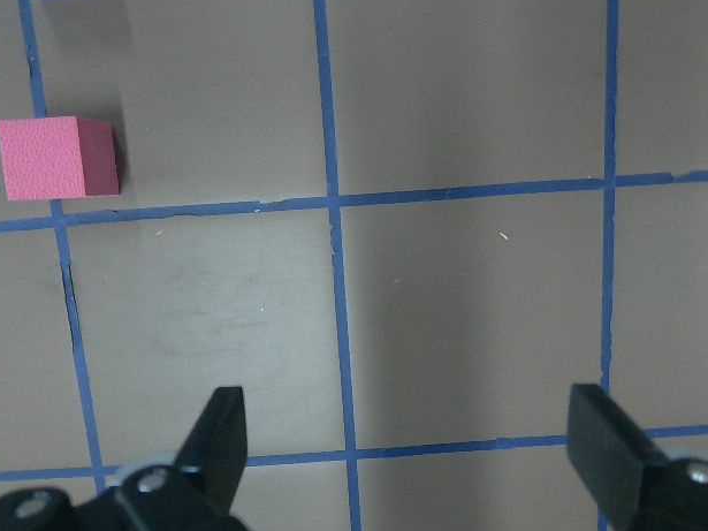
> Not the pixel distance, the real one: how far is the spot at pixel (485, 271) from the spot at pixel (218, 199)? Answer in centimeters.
24.2 cm.
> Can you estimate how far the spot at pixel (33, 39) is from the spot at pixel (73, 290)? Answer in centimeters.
21.2 cm.
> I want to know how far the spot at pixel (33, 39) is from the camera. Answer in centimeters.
44.7 cm.
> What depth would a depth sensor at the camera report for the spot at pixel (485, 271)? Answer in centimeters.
47.6 cm.
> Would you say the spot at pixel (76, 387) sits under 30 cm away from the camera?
Nope.
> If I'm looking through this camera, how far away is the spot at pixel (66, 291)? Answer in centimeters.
48.5 cm.
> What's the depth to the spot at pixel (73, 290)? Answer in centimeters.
48.5 cm.
